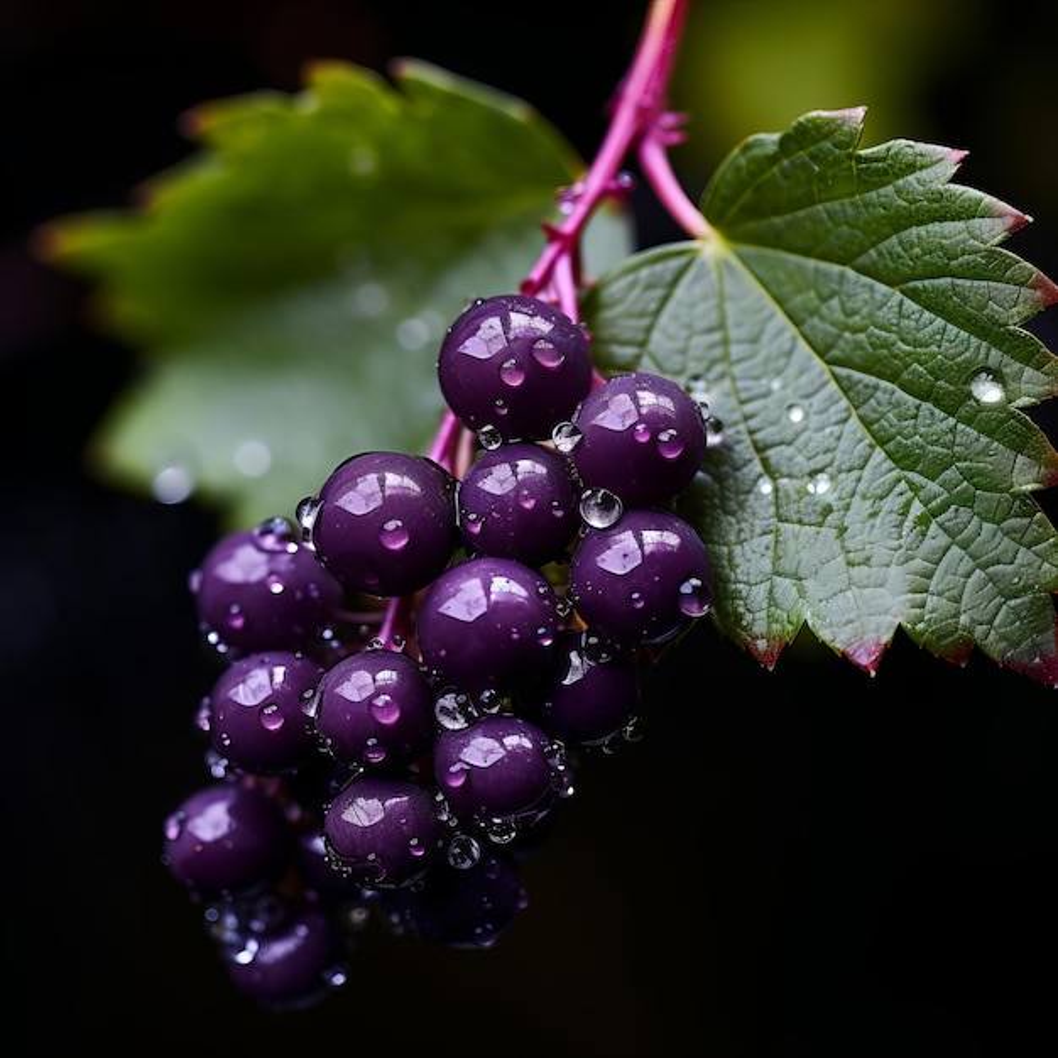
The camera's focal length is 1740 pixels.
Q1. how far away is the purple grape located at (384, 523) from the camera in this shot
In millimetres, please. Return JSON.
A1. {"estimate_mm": 153}

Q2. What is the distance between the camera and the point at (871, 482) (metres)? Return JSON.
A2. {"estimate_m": 0.169}

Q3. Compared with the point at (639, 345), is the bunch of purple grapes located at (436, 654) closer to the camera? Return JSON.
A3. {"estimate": true}

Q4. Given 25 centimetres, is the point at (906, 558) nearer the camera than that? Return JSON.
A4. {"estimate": true}

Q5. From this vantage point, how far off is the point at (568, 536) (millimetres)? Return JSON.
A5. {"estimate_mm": 157}

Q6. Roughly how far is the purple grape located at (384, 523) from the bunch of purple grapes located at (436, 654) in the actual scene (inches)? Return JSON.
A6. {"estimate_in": 0.5}

